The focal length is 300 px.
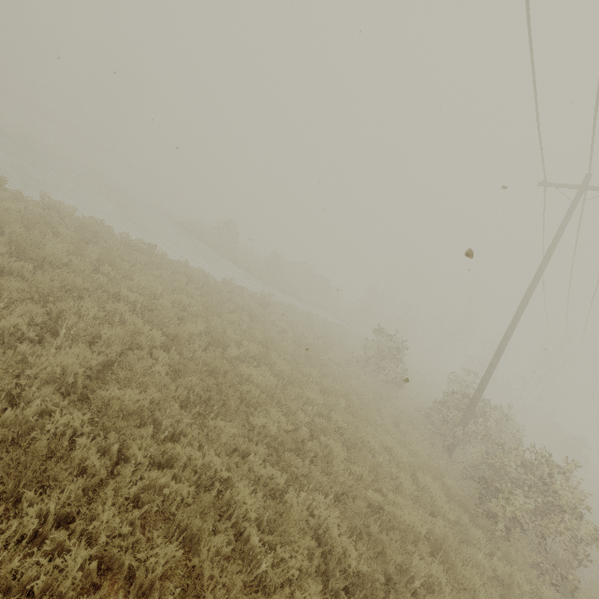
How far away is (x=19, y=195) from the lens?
10.0 m

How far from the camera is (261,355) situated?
30.9ft

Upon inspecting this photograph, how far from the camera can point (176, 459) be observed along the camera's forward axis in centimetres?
475

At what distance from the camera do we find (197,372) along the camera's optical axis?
22.1 feet

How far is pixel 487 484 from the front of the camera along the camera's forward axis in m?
8.71

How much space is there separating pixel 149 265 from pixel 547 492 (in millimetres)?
14547

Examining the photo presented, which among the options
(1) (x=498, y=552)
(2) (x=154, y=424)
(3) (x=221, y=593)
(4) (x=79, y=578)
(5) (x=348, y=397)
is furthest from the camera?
(5) (x=348, y=397)

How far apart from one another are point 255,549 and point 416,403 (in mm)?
13163

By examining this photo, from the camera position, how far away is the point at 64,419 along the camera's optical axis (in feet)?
12.6

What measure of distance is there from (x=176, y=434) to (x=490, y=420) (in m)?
12.5

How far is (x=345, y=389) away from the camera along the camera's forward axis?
11234mm

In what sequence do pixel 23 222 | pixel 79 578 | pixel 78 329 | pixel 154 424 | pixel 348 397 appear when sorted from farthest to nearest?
pixel 348 397
pixel 23 222
pixel 78 329
pixel 154 424
pixel 79 578

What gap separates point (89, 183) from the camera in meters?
21.0

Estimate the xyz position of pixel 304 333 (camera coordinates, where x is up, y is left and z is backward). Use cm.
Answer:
(-182, -27, -1592)

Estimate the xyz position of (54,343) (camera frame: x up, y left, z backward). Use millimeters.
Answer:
(-745, 4191, -5129)

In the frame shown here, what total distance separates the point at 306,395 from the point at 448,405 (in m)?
7.18

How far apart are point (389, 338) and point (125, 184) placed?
31656mm

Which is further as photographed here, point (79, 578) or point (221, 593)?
point (221, 593)

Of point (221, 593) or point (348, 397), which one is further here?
point (348, 397)

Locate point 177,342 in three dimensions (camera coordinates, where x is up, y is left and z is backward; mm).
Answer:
(-1080, 3097, -7594)

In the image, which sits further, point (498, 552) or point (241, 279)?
point (241, 279)
